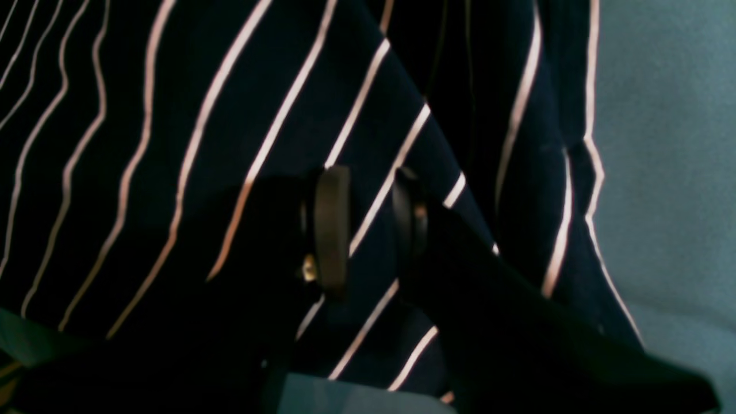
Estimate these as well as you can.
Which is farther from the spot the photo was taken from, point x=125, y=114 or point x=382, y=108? point x=125, y=114
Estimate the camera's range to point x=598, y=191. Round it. 14cm
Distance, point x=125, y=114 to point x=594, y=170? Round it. 21cm
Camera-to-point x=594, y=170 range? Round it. 14cm
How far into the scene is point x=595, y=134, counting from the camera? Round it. 14cm
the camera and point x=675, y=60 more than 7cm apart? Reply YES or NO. YES
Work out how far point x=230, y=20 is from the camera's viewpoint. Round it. 13cm
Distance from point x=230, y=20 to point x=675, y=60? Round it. 19cm
